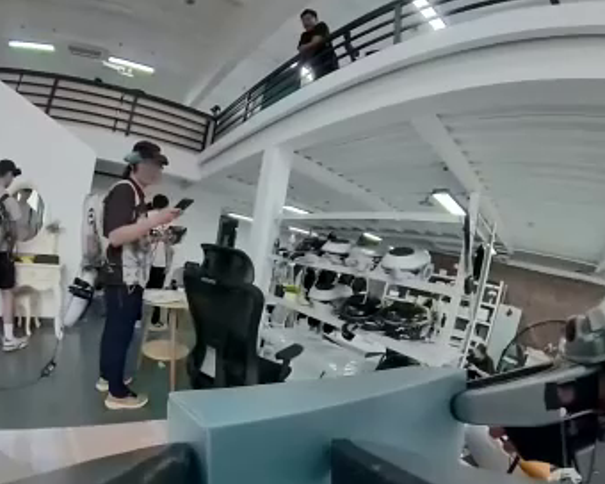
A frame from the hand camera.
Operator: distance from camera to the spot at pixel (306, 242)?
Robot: That's 256.9cm.
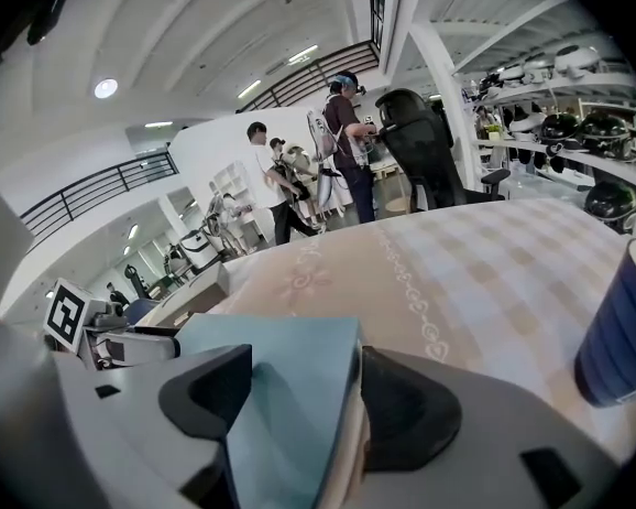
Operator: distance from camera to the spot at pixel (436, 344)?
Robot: That's 11.6cm.
